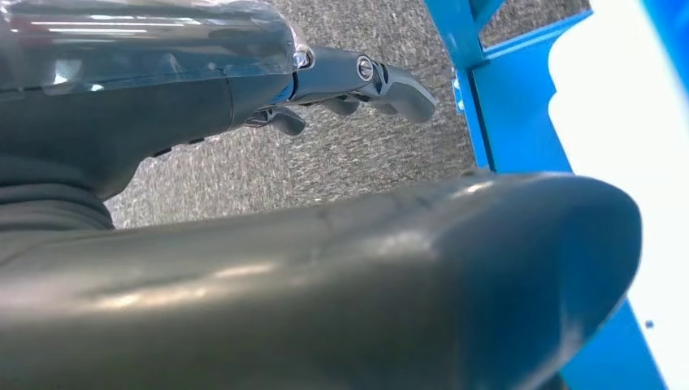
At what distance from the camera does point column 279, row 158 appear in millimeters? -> 359
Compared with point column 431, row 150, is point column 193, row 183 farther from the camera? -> Yes
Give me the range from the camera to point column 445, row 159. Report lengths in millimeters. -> 297
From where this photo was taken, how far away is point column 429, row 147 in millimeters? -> 302
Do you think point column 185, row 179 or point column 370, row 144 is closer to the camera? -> point column 370, row 144
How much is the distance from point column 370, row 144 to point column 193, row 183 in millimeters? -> 217
